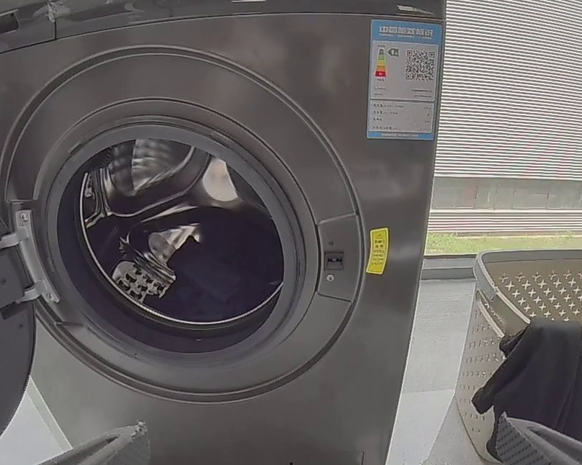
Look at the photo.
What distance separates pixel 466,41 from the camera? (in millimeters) Close to 995 mm.
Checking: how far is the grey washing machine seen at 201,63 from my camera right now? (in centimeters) Estimated at 32.6 cm.
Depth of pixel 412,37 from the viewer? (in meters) That's 0.303 m.
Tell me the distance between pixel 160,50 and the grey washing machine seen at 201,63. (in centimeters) About 4.2 cm.
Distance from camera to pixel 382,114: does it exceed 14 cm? Yes.
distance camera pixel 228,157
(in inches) Maybe 14.3 in.
